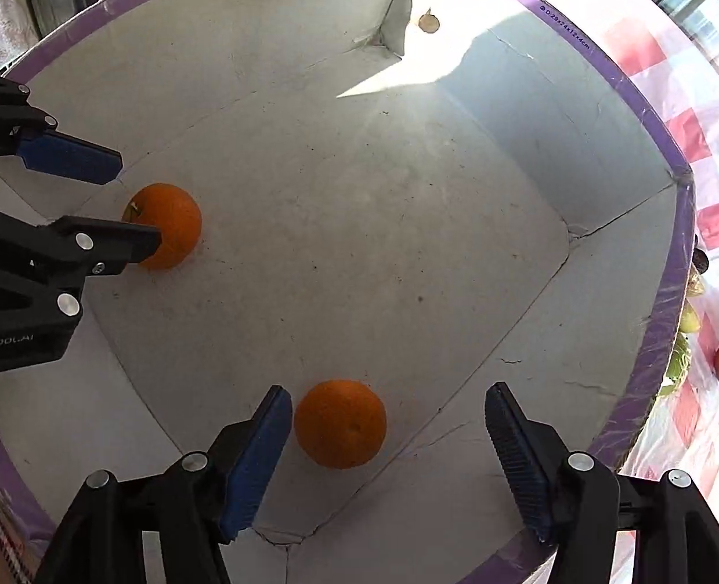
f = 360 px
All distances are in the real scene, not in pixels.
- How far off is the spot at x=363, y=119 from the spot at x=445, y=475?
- 21.8 centimetres.
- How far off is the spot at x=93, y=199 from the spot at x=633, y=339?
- 28.8 centimetres.
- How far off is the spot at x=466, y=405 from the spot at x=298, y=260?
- 11.5 centimetres.
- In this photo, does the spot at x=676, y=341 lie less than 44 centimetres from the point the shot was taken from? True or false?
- True.
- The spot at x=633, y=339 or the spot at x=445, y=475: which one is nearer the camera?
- The spot at x=633, y=339.
